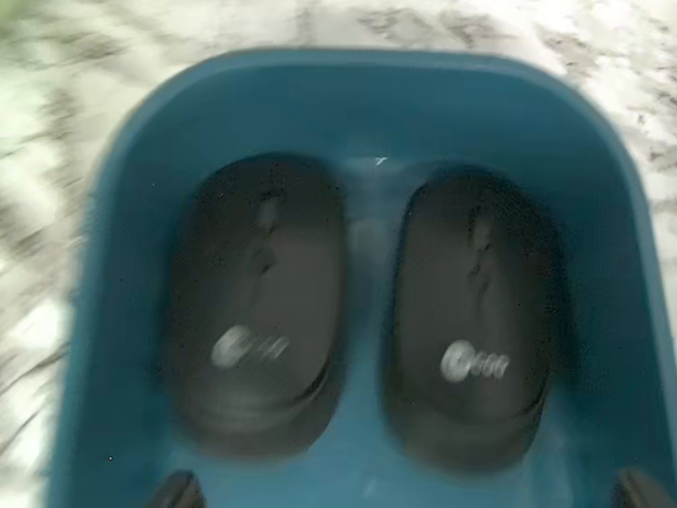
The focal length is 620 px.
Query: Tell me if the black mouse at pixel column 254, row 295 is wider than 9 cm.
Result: no
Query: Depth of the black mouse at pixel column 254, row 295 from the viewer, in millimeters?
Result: ~195 mm
